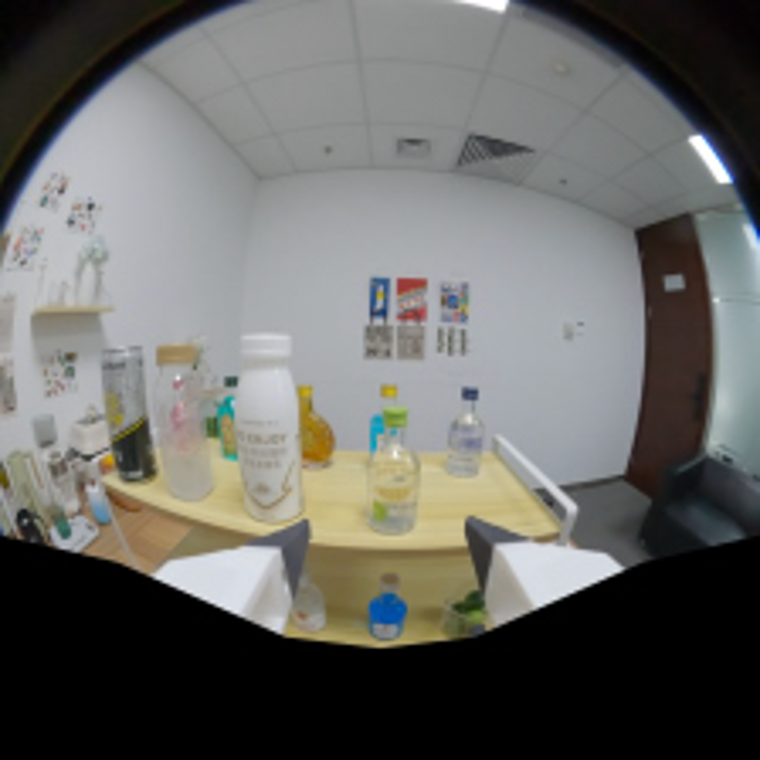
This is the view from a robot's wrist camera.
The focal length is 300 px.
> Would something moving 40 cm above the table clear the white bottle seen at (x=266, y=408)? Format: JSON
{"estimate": true}
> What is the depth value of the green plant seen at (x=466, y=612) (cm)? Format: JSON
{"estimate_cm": 23.8}
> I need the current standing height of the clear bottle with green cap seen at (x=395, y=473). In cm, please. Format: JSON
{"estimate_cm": 9.2}
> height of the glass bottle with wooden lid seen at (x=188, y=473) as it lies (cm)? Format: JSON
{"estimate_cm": 13.5}
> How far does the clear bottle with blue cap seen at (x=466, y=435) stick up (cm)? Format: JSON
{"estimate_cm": 9.7}
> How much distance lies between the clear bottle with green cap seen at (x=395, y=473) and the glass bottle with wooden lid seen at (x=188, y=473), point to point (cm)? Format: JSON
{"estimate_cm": 18.4}
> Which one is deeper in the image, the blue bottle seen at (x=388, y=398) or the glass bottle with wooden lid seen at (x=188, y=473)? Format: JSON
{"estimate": "blue bottle"}
